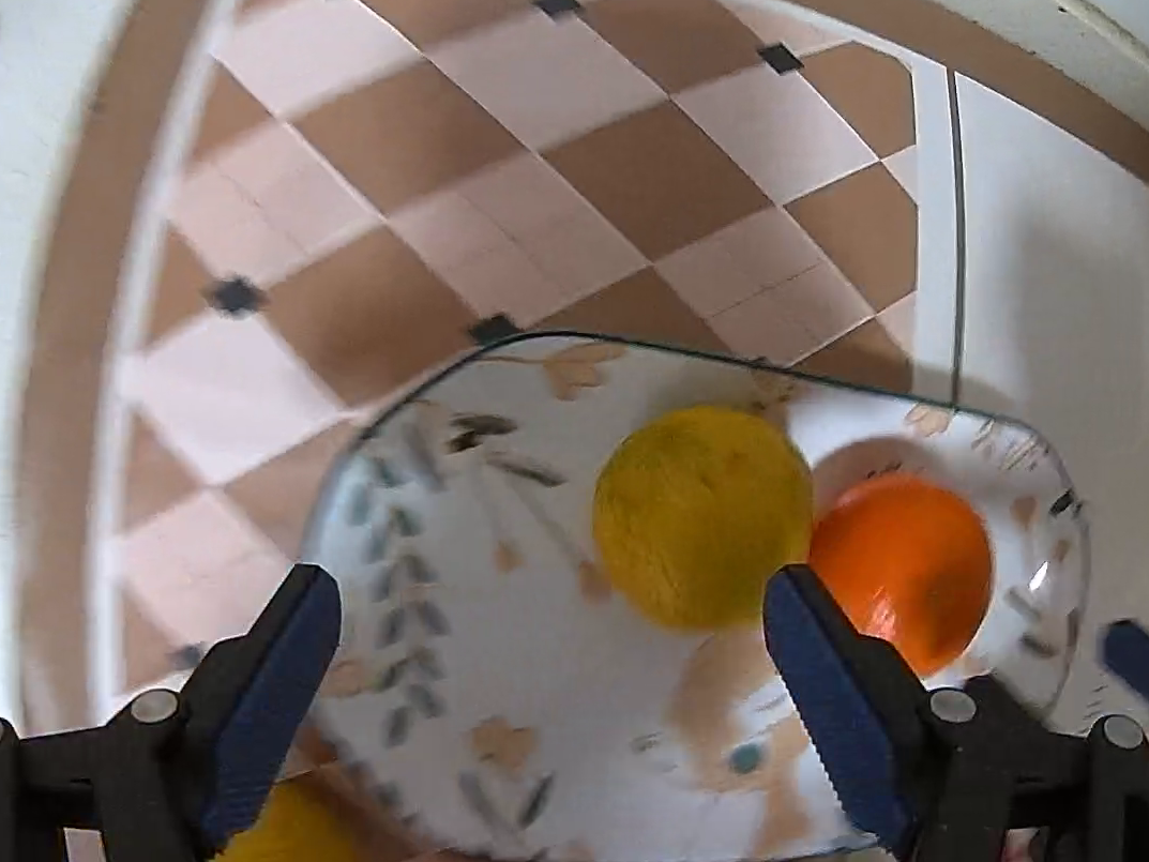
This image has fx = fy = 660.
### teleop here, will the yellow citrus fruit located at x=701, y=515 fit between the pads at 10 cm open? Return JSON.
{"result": true}

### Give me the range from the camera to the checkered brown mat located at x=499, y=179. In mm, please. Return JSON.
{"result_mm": 196}

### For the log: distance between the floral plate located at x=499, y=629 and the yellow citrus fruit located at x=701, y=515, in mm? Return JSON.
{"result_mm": 78}

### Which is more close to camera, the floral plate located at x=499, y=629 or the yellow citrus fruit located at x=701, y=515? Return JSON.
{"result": "yellow citrus fruit"}

